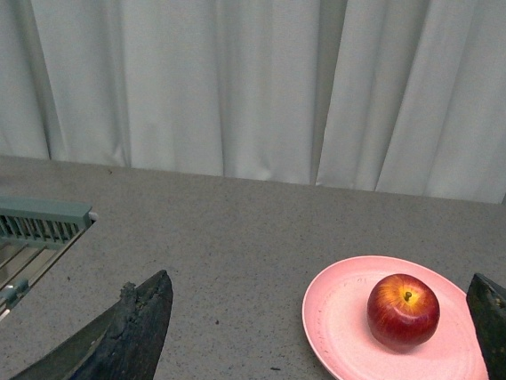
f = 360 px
am i left of the apple at (404, 311)
Options: No | Yes

Yes

On which side, left or right, of the fingers is the plate at (437, 378)?
Options: left | right

right

From the tips of the fingers, how far forward along the approach axis is the apple at (404, 311)?
Options: 0.129 meters | 0.492 meters | 0.315 meters | 0.202 meters

0.202 meters

Along the gripper's pointing direction, would the plate at (437, 378) lie beyond a 0.31 meters advance?
Options: No | Yes

No

